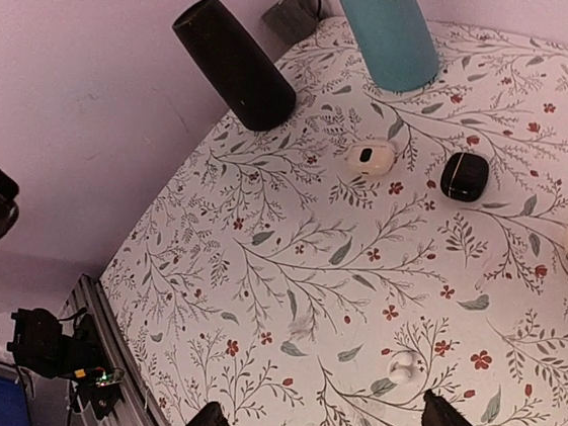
If this photo were flipped vertically, which side would the teal vase be on, right or left? right
If a hand at the photo's centre retreats from the teal vase, does it go left or right? left
